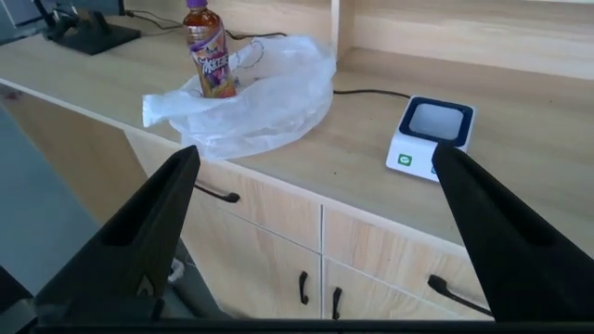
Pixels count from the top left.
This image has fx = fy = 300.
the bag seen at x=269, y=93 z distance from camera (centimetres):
42.4
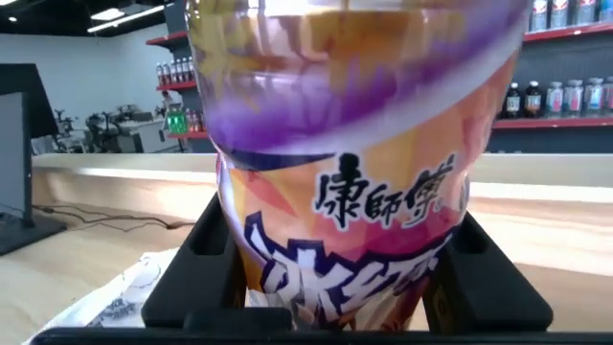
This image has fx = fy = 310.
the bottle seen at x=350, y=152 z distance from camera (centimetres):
5.7
